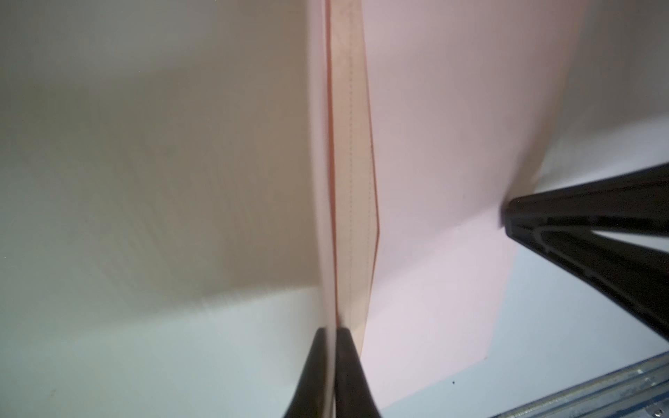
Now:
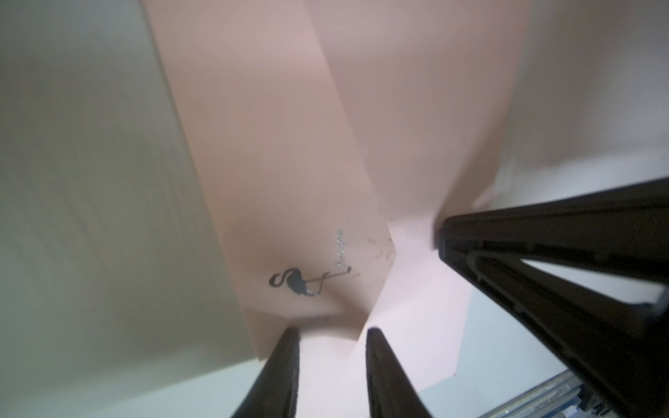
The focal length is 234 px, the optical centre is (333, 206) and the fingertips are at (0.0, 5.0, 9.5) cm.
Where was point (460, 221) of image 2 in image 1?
[524, 202]
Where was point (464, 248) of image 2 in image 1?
[530, 224]
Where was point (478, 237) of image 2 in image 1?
[542, 214]
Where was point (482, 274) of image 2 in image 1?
[550, 246]
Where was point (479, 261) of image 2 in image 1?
[546, 235]
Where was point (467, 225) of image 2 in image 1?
[531, 205]
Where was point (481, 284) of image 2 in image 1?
[549, 255]
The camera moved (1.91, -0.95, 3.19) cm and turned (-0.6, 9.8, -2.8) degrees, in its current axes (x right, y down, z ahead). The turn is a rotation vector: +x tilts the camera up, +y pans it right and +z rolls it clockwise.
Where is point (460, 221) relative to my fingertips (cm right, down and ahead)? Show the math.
In image 1: (524, 202)
Lens distortion: small, but non-square pixels can throw off triangulation
Depth: about 9.6 cm
Right of the camera = (x - centre x) * depth / focal length = (460 - 333) * 9.6 / 234 = 5.2 cm
Down from the camera = (y - centre y) * depth / focal length = (221 - 206) * 9.6 / 234 = 0.6 cm
From the fingertips = (right, down, depth) - fingertips = (5.2, 0.6, 9.6) - (0.0, 5.0, 9.5) = (5.2, -4.4, 0.1) cm
Between the fingers? no
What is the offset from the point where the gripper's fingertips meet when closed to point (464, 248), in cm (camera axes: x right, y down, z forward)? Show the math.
In image 1: (530, 224)
Lens distortion: small, but non-square pixels can throw off triangulation
Depth: about 9.5 cm
Right of the camera = (x - centre x) * depth / focal length = (464 - 333) * 9.5 / 234 = 5.3 cm
Down from the camera = (y - centre y) * depth / focal length = (248 - 206) * 9.5 / 234 = 1.7 cm
From the fingertips = (right, down, depth) - fingertips = (5.3, 1.7, 9.5) - (0.0, 5.0, 9.5) = (5.3, -3.3, 0.0) cm
Between the fingers? no
